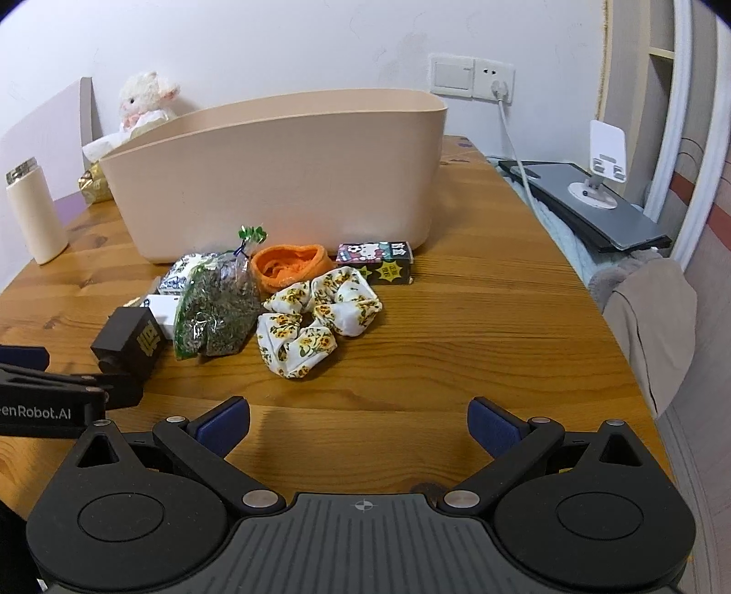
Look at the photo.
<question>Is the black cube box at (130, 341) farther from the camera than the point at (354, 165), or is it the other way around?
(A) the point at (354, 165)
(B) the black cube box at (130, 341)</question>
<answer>A</answer>
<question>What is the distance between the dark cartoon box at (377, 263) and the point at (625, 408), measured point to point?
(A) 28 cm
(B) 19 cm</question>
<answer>B</answer>
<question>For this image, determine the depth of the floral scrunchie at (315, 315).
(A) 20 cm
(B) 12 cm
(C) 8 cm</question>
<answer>A</answer>
